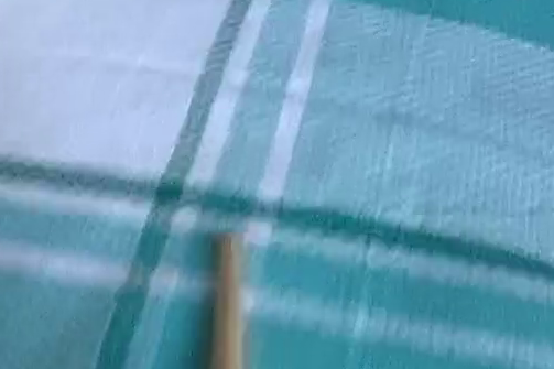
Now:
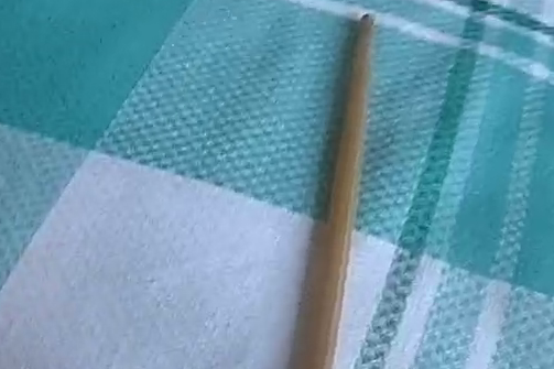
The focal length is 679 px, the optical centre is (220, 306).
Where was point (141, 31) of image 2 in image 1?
out of view
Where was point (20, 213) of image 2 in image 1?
out of view
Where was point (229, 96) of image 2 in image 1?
out of view
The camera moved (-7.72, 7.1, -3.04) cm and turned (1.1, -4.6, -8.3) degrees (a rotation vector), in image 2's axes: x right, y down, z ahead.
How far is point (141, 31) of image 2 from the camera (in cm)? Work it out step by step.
Match in image 1: out of view, so can't triangulate
Depth ≈ 18.1 cm
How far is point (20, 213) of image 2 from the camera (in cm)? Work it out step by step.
Match in image 1: out of view, so can't triangulate
Depth ≈ 15.6 cm
